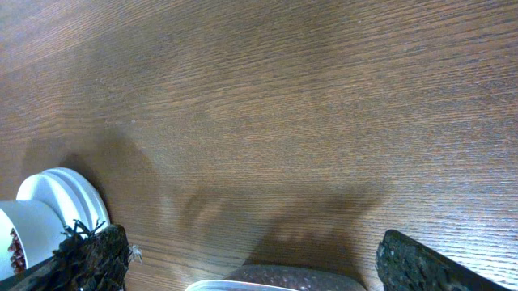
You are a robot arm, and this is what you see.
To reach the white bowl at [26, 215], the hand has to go left.
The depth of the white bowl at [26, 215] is 27.3 centimetres.
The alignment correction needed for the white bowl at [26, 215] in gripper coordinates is 24.3 centimetres to the left and 11.0 centimetres down.
